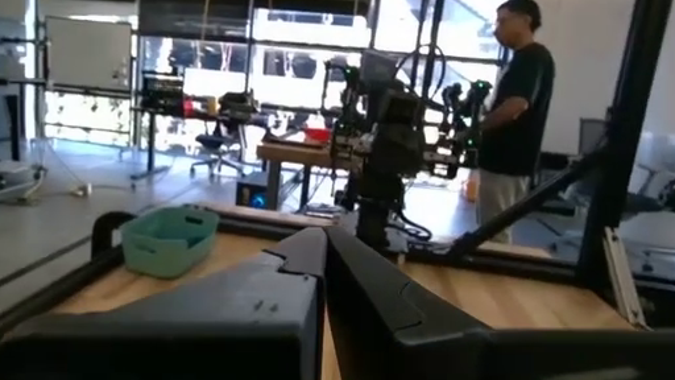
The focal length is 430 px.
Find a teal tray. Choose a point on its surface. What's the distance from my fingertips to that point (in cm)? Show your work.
Where the fingertips would meet: pixel (322, 246), depth ≈ 11.0 cm
Teal tray: pixel (186, 228), depth ≈ 72.0 cm
Ahead = object depth − fingertip depth = 72.0 − 11.0 = 61.0 cm
Right of the fingertips ≈ -17.2 cm
Down from the fingertips ≈ 7.7 cm
Straight-line distance = √(ahead² + right² + down²) = √(61.0² + (-17.2)² + 7.7²) = 63.8 cm
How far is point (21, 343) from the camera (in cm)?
3.6
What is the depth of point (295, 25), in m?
4.803
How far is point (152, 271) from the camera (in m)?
0.589
